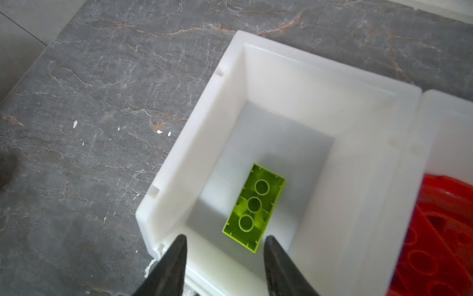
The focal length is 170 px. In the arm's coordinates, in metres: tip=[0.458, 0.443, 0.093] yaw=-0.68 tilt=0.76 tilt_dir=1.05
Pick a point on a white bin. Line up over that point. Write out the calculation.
White bin: pixel (194, 128)
Spot straight below the gripper: (234, 227)
Error right in the image ~ -0.021 m
Error up in the image ~ 0.065 m
Image right, in the arm's axes = (cos(yaw), sin(yaw)) = (cos(-0.68), sin(-0.68)) = (0.778, -0.629)
Image up, in the arm's axes = (-sin(yaw), cos(yaw)) = (0.629, 0.778)
Move = error right * image right + error up * image up = -0.021 * (0.778, -0.629) + 0.065 * (0.629, 0.778) = (0.025, 0.064) m
Goal = tip + move = (0.458, 0.443) + (0.025, 0.064) = (0.483, 0.507) m
Distance to move = sqrt(0.025**2 + 0.064**2) = 0.069 m
Already lined up (within 0.02 m)? 0.069 >= 0.02, so no
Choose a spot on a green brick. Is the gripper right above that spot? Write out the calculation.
Green brick: pixel (253, 206)
Spot straight below the gripper: (234, 227)
Error right in the image ~ 0.017 m
Error up in the image ~ 0.017 m
Image right, in the arm's axes = (cos(yaw), sin(yaw)) = (cos(-0.68), sin(-0.68)) = (0.778, -0.629)
Image up, in the arm's axes = (-sin(yaw), cos(yaw)) = (0.629, 0.778)
Move = error right * image right + error up * image up = 0.017 * (0.778, -0.629) + 0.017 * (0.629, 0.778) = (0.024, 0.003) m
Goal = tip + move = (0.458, 0.443) + (0.024, 0.003) = (0.482, 0.446) m
Distance to move = sqrt(0.024**2 + 0.003**2) = 0.024 m
Lined up (within 0.02 m)? 0.024 >= 0.02, so no
